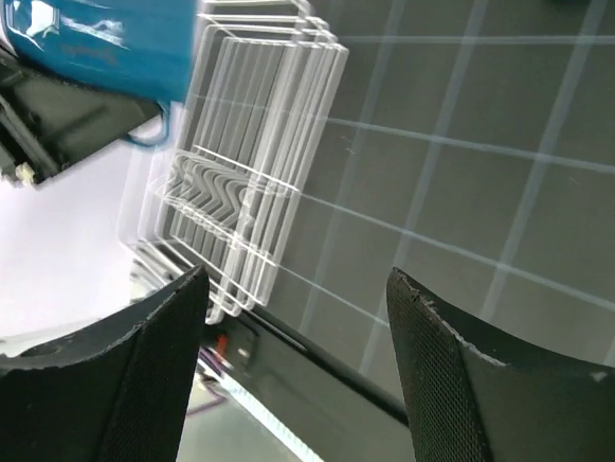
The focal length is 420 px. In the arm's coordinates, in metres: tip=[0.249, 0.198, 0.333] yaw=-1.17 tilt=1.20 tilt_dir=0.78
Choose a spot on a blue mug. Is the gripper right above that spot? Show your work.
Blue mug: at (108, 29)
Where the gripper would land: (539, 289)
Offset right in the picture ≈ -0.135 m
Offset up in the picture ≈ 0.150 m
Picture right, in the arm's axes = (cos(yaw), sin(yaw)) = (cos(-1.17), sin(-1.17)) = (0.390, -0.921)
Picture up, in the arm's axes = (-sin(yaw), cos(yaw)) = (0.921, 0.390)
Move = offset right × picture right + offset up × picture up = -0.135 × (0.390, -0.921) + 0.150 × (0.921, 0.390) = (0.085, 0.183) m
New position = tip + move = (0.249, 0.198) + (0.085, 0.183) = (0.334, 0.381) m
Distance to move = √(0.085² + 0.183²) = 0.202 m
Lined up (within 0.02 m)? 0.202 ≥ 0.02, so no
